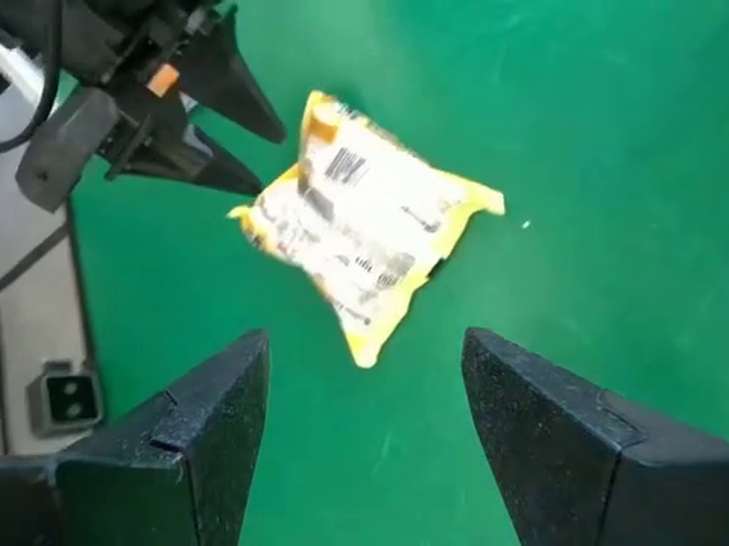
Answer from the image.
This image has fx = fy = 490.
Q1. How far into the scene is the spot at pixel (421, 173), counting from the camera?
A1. 280mm

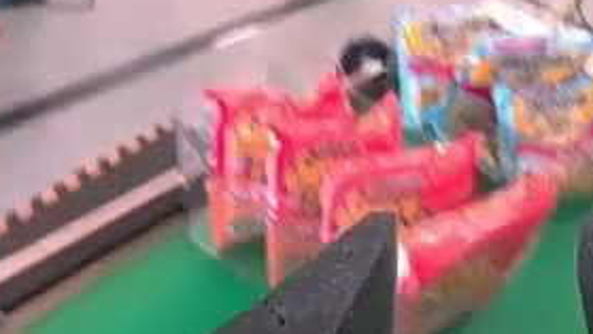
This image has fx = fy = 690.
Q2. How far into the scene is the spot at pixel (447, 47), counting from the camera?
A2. 663mm

